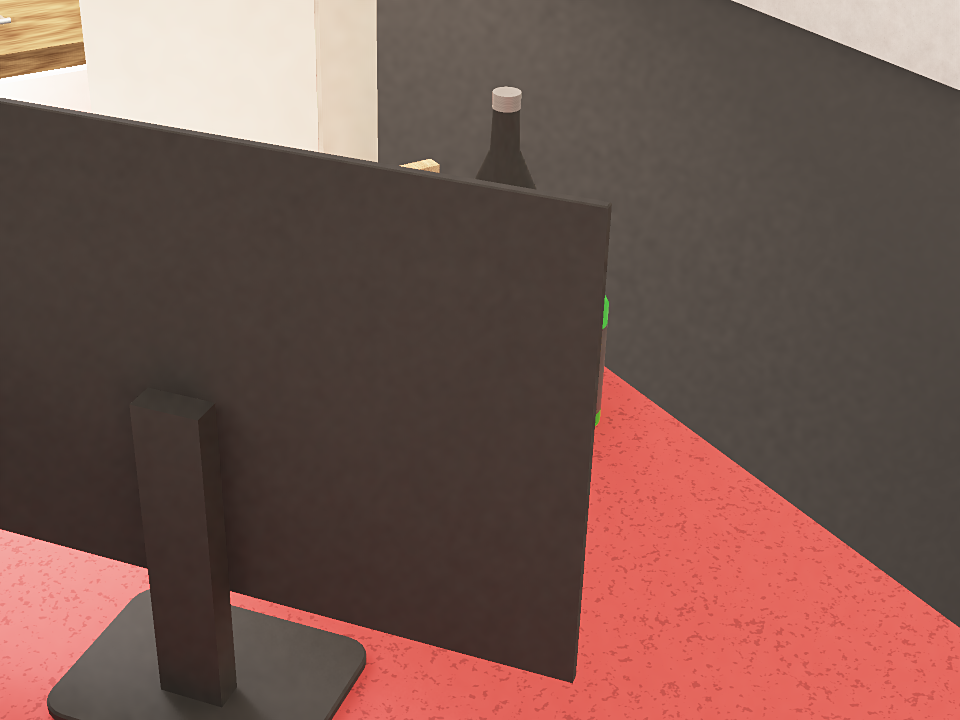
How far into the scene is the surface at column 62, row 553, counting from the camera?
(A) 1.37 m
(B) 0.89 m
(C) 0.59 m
A
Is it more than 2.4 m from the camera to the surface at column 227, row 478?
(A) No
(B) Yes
A
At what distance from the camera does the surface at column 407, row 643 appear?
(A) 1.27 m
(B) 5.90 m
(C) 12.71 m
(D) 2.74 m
A
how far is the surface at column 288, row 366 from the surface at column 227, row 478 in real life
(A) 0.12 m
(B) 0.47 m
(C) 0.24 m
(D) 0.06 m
A
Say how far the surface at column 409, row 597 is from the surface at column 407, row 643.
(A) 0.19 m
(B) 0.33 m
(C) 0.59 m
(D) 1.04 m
A
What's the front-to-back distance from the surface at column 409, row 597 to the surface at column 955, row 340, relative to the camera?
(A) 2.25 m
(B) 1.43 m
A
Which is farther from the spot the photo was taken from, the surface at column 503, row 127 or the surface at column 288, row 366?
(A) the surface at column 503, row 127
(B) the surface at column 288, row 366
A
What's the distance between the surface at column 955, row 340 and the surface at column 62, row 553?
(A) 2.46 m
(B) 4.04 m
A
